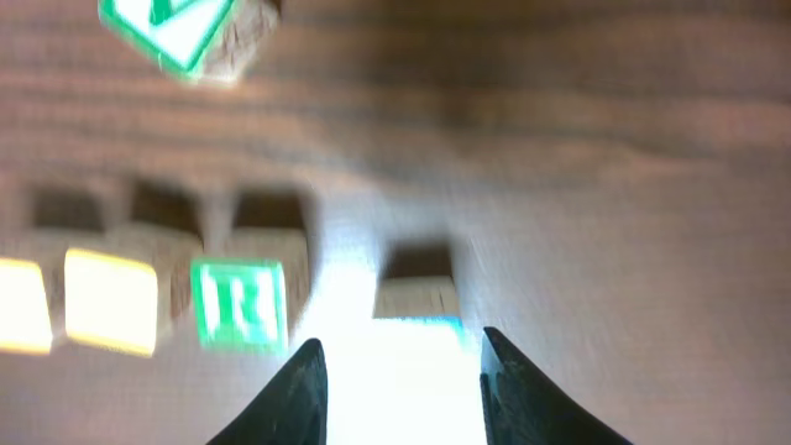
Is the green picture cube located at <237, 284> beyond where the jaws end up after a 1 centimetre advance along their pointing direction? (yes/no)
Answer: yes
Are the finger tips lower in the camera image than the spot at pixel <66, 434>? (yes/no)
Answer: No.
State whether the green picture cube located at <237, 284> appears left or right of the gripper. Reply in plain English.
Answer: Measured against the claw, the green picture cube located at <237, 284> lies left.
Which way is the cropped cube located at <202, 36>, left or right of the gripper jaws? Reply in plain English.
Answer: To grasp the cropped cube located at <202, 36>, the jaws have to slide left.
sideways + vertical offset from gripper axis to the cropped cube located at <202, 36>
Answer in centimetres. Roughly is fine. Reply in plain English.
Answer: In the gripper's frame, pointing the fingers straight at the cropped cube located at <202, 36> calls for a shift of 5 centimetres left and 7 centimetres up.
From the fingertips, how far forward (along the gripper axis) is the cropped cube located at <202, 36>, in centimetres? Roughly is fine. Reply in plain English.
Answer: The approach depth from the fingertips to the cropped cube located at <202, 36> is about 4 centimetres.
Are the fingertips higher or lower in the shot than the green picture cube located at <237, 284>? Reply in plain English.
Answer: In the shot, the fingertips appear lower than the green picture cube located at <237, 284>.
